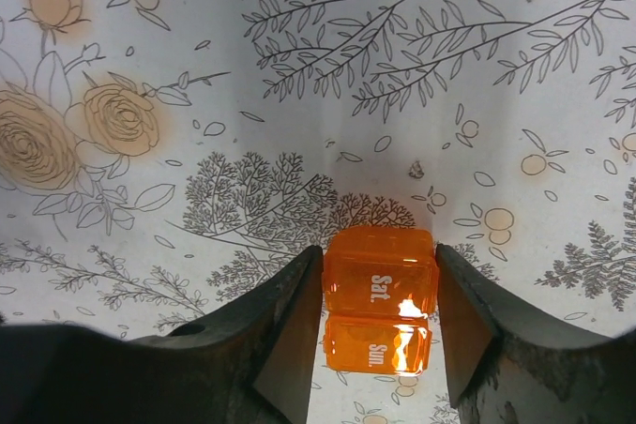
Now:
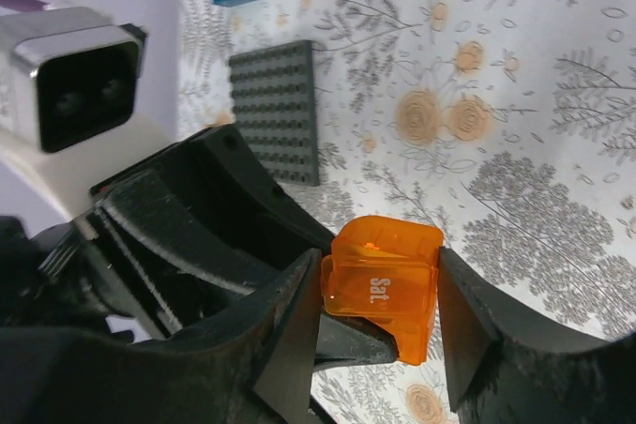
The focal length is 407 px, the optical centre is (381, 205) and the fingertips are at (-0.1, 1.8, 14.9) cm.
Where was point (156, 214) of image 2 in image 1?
out of view
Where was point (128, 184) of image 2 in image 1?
out of view
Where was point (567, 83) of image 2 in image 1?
[258, 12]
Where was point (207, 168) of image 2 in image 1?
out of view
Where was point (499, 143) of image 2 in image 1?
[197, 144]
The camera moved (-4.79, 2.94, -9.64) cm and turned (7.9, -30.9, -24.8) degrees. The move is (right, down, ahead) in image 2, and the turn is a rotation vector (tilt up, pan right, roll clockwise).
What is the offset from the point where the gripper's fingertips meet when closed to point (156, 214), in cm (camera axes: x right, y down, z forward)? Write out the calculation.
Same point in image 1: out of view, so can't triangulate
Estimated depth ≈ 14.8 cm
Right of the camera = (x - centre x) · depth / focal length = (156 - 381) · 14.8 / 407 = -8.2 cm
Down from the camera = (y - centre y) · depth / focal length = (214 - 205) · 14.8 / 407 = 0.3 cm
From the fingertips = (right, down, depth) - fingertips = (-8.2, 0.3, 14.8) - (-0.1, 1.8, 14.9) = (-8.1, -1.5, -0.1) cm
If I closed now, would that point be between the fingertips? no
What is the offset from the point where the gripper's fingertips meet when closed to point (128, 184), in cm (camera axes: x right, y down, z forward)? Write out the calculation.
Same point in image 1: out of view, so can't triangulate
Estimated depth ≈ 14.5 cm
Right of the camera = (x - centre x) · depth / focal length = (128 - 381) · 14.5 / 407 = -9.0 cm
Down from the camera = (y - centre y) · depth / focal length = (184 - 205) · 14.5 / 407 = -0.7 cm
From the fingertips = (right, down, depth) - fingertips = (-9.0, -0.7, 14.5) - (-0.1, 1.8, 14.9) = (-8.9, -2.5, -0.4) cm
If I closed now, would that point be between the fingertips? no
